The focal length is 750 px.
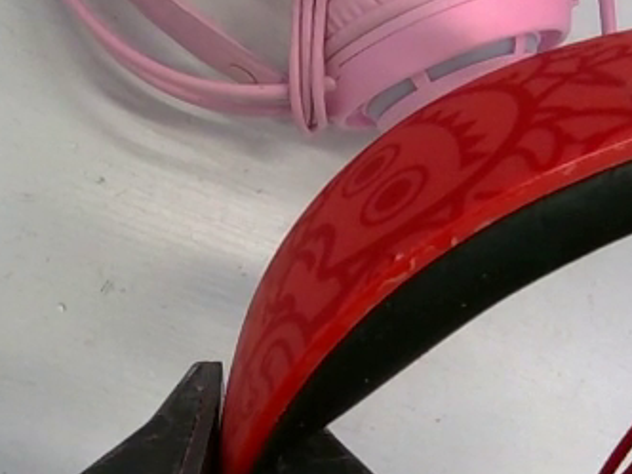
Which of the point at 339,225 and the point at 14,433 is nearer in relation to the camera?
the point at 339,225

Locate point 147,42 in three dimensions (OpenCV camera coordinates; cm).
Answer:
(-7.2, -8.2, 32.2)

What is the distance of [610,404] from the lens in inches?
14.87

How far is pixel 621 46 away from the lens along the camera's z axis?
87 millimetres

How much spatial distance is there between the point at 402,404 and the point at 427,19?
0.174 meters

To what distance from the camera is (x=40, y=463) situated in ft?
0.974

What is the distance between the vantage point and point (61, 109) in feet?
1.027

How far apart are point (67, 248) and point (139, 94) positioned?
0.073 meters

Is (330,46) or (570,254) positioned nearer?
(570,254)

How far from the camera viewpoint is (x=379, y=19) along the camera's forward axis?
26.2 centimetres

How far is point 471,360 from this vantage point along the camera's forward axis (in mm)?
357

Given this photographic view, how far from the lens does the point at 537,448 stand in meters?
0.364

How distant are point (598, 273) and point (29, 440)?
0.923ft

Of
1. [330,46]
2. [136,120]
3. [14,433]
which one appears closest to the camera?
[330,46]

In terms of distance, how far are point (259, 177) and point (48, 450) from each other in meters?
0.147

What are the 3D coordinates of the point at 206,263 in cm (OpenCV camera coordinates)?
(-4.8, 1.2, 32.5)

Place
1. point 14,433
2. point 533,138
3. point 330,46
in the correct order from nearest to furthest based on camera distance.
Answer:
point 533,138 < point 330,46 < point 14,433

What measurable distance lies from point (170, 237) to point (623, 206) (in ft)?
0.845

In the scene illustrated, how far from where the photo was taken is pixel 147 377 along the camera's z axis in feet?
1.027

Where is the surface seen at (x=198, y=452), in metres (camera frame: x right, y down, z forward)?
(-0.015, 0.028, 0.094)

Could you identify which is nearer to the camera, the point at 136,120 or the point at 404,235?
the point at 404,235

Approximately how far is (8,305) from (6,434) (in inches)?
2.09

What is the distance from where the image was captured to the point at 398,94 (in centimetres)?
28.1
